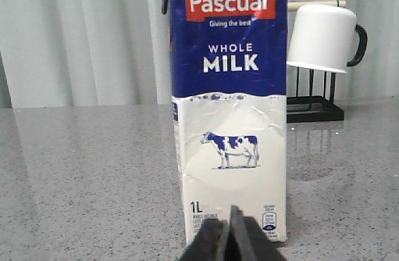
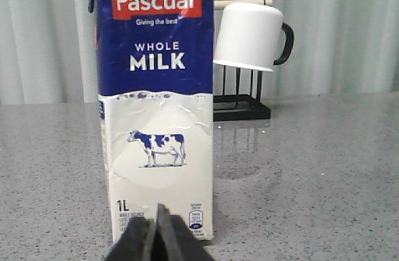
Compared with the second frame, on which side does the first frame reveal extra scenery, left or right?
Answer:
Left
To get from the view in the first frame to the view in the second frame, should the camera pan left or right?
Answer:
Right
